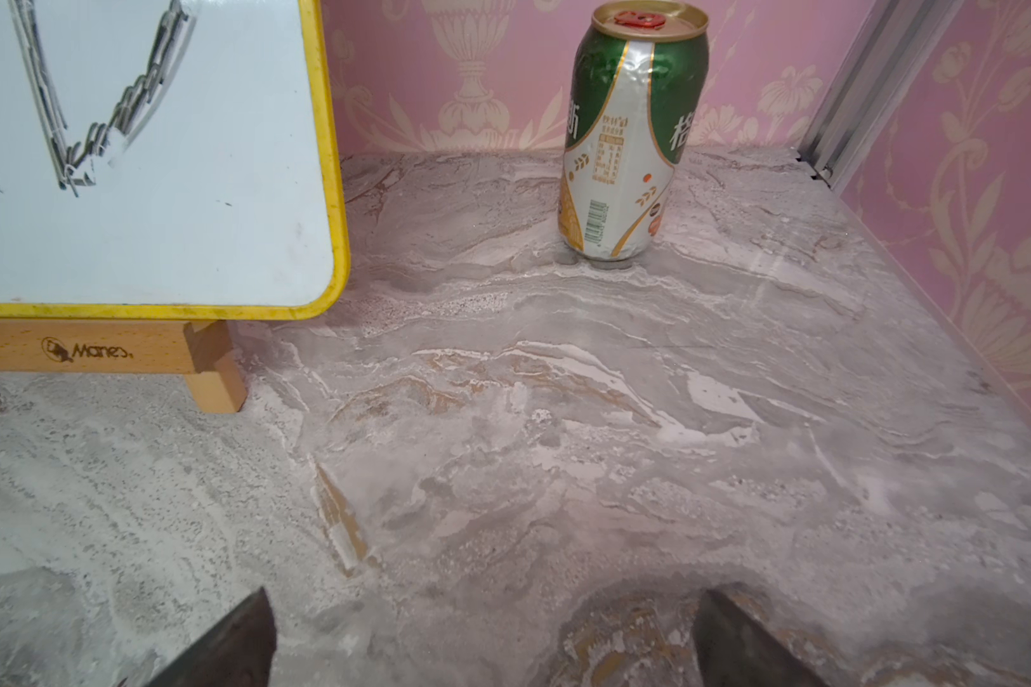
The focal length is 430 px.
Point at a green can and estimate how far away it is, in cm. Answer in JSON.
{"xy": [627, 131], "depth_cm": 21.1}
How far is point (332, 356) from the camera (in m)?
0.237
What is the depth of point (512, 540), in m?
0.176
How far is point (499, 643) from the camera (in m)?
0.154
